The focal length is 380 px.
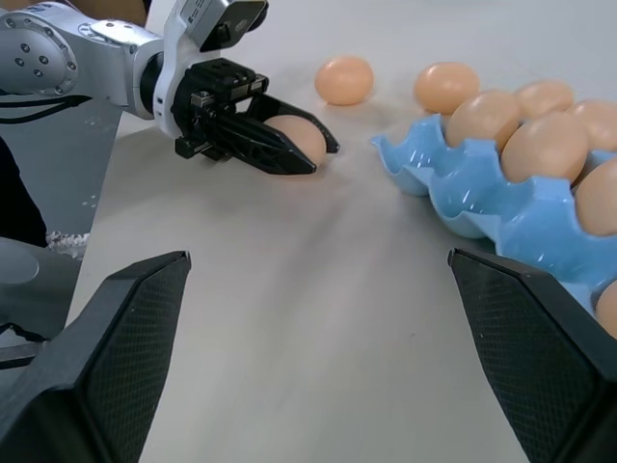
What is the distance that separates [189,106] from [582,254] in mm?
233

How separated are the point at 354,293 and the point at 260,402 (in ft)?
0.231

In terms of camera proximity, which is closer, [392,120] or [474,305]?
[474,305]

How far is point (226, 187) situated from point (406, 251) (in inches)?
5.16

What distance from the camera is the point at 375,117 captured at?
319mm

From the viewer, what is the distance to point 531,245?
19.0 cm

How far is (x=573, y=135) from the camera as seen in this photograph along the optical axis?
206 mm

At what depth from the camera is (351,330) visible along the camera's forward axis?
18.4 centimetres

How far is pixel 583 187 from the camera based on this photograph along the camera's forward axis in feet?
0.619

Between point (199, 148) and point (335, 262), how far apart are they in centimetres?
12.0

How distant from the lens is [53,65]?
0.854ft

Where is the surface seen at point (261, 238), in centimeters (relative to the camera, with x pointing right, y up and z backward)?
(-2.6, -0.5, -23.1)

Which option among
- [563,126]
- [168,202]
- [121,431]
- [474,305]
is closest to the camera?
[121,431]

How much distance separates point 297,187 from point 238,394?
0.466 ft

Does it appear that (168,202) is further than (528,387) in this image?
Yes

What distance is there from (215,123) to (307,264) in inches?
4.22

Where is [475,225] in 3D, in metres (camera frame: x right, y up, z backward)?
(0.082, 0.003, -0.181)

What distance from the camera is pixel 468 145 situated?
0.734 ft

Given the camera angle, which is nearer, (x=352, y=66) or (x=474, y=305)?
(x=474, y=305)

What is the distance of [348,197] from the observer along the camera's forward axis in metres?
0.251

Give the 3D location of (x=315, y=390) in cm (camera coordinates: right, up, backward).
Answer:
(0.5, -6.9, -16.6)

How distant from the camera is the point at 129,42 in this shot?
25.6cm

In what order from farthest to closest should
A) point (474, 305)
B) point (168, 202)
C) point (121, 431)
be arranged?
point (168, 202)
point (474, 305)
point (121, 431)
